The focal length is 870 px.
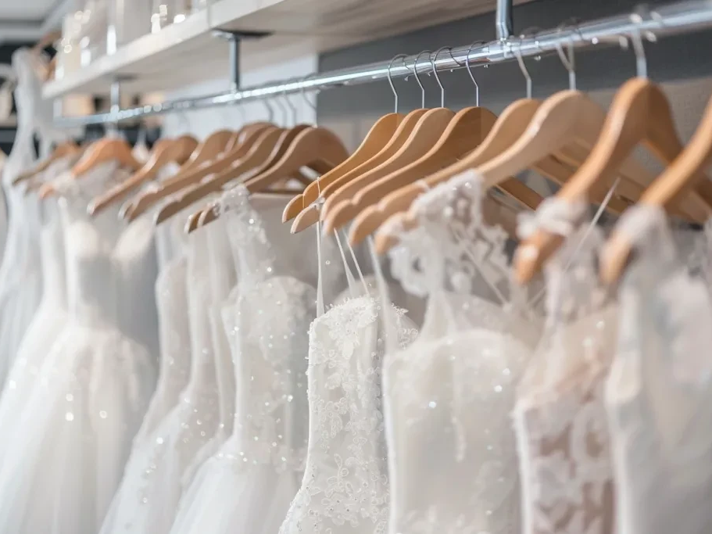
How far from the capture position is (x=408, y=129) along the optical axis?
94cm

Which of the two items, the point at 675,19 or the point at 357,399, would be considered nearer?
the point at 675,19

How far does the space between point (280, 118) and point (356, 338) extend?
4.17ft

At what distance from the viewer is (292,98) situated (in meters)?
1.97

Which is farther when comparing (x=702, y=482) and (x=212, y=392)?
(x=212, y=392)

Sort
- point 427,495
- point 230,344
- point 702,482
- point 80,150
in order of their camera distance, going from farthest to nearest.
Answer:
point 80,150 → point 230,344 → point 427,495 → point 702,482

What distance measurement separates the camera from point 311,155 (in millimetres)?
1160

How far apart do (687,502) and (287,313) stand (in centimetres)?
66

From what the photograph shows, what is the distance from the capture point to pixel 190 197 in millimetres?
1222

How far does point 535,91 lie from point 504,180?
0.95 ft

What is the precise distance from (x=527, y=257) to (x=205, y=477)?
32.2 inches

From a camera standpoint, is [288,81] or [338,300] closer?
[338,300]

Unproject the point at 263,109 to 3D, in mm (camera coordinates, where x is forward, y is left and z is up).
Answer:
(2100, 223, 379)

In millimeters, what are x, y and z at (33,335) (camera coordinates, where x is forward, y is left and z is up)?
(1777, 657, -140)

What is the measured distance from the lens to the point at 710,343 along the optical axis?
1.99 ft

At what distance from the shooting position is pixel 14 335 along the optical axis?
2122 mm

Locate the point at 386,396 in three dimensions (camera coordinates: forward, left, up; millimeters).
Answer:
(784, -27, -116)

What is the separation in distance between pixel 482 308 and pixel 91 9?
5.97 feet

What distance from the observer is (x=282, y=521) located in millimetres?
1173

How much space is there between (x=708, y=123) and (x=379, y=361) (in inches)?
18.8

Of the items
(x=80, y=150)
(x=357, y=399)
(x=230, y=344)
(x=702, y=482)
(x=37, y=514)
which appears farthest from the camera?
(x=80, y=150)

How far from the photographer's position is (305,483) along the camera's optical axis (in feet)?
3.30

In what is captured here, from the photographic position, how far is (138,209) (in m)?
1.32
